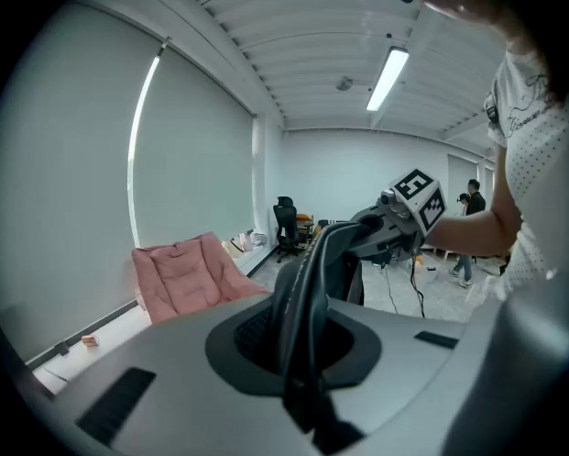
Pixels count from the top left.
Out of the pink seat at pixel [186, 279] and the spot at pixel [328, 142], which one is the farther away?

spot at pixel [328, 142]

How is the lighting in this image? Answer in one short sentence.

The room is evenly lit, with a bright light on the ceiling.

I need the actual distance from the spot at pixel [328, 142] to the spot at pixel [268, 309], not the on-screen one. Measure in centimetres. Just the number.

354

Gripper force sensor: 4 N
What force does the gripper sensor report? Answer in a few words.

4 N

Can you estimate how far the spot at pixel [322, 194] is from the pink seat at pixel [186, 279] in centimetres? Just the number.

294

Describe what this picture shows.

A wide-angle view of a white room shows a dark gripper in front, a hand-held device with black-and-white markers, an arm reaching in from the right, and people in the background.

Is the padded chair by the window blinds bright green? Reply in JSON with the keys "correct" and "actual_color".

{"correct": false, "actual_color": "pink"}

